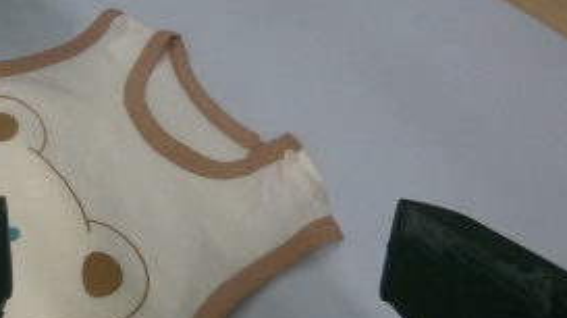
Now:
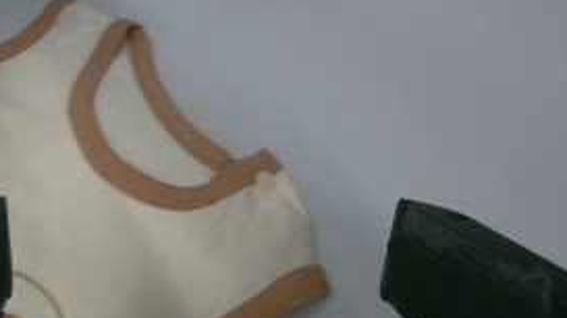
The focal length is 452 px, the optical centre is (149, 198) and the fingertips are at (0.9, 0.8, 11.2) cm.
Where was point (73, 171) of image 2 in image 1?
[134, 148]
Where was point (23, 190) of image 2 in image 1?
[96, 162]
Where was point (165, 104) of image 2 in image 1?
[203, 99]
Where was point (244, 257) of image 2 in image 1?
[278, 211]
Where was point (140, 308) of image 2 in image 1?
[201, 249]
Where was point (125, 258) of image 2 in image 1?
[184, 214]
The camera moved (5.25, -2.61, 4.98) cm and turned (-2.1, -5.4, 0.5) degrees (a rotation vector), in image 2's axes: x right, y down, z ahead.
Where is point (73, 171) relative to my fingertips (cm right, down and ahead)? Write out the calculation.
In image 1: (134, 148)
Lens distortion: small
Corrected for the turn = (134, 148) rotated by (2.1, 5.4, -0.5) degrees = (176, 131)
Parallax in x = 176 - 73 = 103 px
Pixels from centre = 176 - 149 = 27 px
Depth = (focal length * move right - pixels from centre * move ahead) / parallax = (452 * 5.25 - 27 * 4.98) / 103 = (2373 - 134.46) / 103 = 2238.54 / 103 = 21.7 cm
Right of the camera = (x - centre x) * depth / focal length = (73 - 149) * 21.7 / 452 = -3.6 cm
Down from the camera = (y - centre y) * depth / focal length = (171 - 198) * 21.7 / 452 = -1.3 cm
Offset = (right, down, depth) - fingertips = (-3.6, -1.3, 21.7) - (0.9, 0.8, 11.2) = (-4.5, -2.1, 10.5) cm
Between the fingers? no
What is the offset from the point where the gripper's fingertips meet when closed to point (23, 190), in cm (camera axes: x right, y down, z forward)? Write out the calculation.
In image 1: (96, 162)
Lens distortion: small
Corrected for the turn = (96, 162) rotated by (2.1, 5.4, -0.5) degrees = (138, 146)
Parallax in x = 138 - 23 = 115 px
Pixels from centre = 138 - 149 = -11 px
Depth = (focal length * move right - pixels from centre * move ahead) / parallax = (452 * 5.25 - (-11) * 4.98) / 115 = (2373 - (-54.78)) / 115 = 2427.78 / 115 = 21.1 cm
Right of the camera = (x - centre x) * depth / focal length = (23 - 149) * 21.1 / 452 = -5.9 cm
Down from the camera = (y - centre y) * depth / focal length = (190 - 198) * 21.1 / 452 = -0.4 cm
Offset = (right, down, depth) - fingertips = (-5.9, -0.4, 21.1) - (0.9, 0.8, 11.2) = (-6.8, -1.2, 9.9) cm
Between the fingers? no
